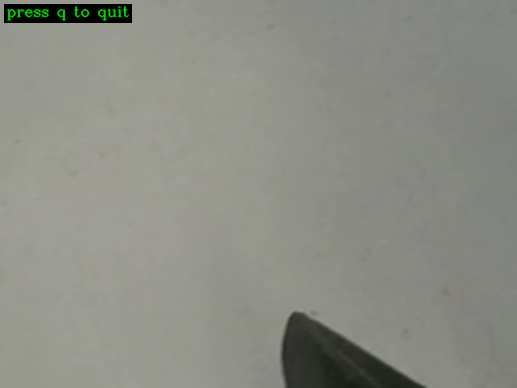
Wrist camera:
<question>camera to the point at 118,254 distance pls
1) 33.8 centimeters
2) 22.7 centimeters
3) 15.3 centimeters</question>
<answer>1</answer>
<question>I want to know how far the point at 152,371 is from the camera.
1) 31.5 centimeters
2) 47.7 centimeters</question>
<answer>1</answer>
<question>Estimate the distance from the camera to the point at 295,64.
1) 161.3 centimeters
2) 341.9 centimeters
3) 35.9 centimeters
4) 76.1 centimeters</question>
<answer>3</answer>
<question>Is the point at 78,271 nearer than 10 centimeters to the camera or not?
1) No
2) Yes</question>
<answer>1</answer>
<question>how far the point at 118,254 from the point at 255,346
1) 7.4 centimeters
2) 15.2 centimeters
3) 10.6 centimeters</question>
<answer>1</answer>
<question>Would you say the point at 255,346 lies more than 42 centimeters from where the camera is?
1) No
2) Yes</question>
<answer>1</answer>
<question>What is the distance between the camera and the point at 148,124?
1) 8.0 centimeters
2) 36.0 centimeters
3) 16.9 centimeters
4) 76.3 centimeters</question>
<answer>2</answer>
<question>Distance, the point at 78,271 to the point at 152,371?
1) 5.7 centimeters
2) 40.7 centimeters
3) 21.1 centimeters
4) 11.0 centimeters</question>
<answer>1</answer>
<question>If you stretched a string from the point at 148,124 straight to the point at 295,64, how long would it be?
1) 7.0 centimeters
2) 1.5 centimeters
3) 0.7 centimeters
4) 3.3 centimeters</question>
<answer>1</answer>
